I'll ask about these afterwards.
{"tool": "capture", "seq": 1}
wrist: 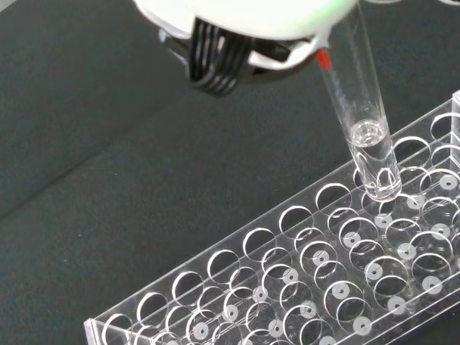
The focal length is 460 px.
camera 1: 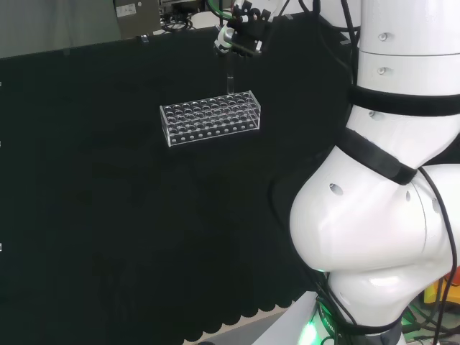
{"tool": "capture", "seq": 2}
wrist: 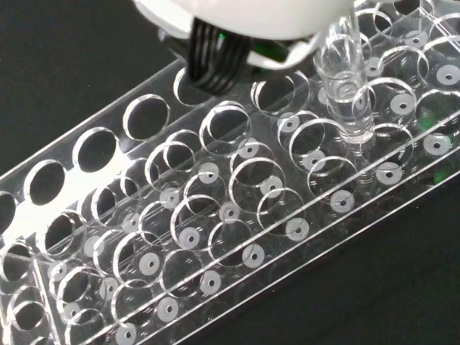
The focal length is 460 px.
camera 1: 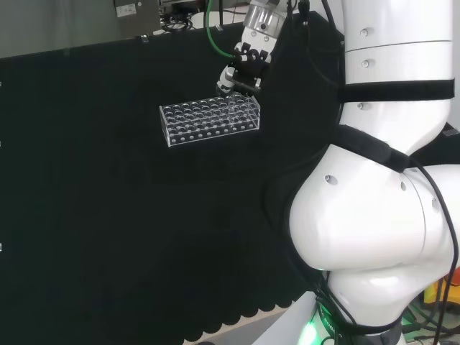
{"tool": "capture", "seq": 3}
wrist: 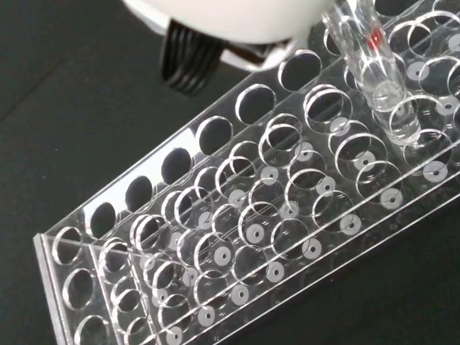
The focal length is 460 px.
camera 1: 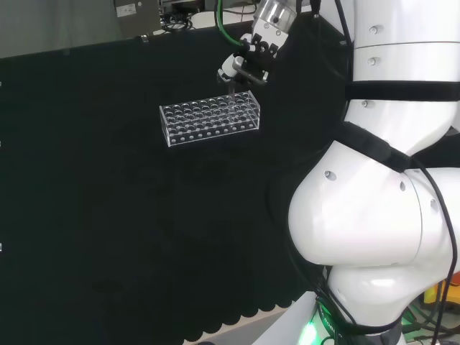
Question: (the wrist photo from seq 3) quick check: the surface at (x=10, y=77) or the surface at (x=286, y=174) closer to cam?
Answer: Of the surface at (x=286, y=174) and the surface at (x=10, y=77), the one nearer the lens is the surface at (x=286, y=174).

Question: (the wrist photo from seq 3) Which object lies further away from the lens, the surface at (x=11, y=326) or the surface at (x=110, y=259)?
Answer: Between the surface at (x=11, y=326) and the surface at (x=110, y=259), the greater distance from the camera belongs to the surface at (x=11, y=326).

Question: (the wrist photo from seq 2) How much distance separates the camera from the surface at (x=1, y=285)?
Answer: In camera coordinates, the surface at (x=1, y=285) has a depth of 22.3cm.

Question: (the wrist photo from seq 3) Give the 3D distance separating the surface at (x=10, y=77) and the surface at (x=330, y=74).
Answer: Taking depth into account, the surface at (x=10, y=77) and the surface at (x=330, y=74) are 31.7cm apart.

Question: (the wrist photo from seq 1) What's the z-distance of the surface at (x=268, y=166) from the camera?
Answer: The estimated depth of the surface at (x=268, y=166) from the camera is 36.4cm.

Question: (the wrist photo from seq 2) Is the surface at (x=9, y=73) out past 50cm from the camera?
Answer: No

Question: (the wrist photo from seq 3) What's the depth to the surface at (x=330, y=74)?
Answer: The surface at (x=330, y=74) has a depth from the camera of 23.4cm.

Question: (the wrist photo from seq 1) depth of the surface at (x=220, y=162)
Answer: The surface at (x=220, y=162) lies at roughly 38.4cm from the camera.

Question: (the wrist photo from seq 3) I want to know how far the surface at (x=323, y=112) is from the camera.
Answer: The estimated depth of the surface at (x=323, y=112) from the camera is 25.5cm.

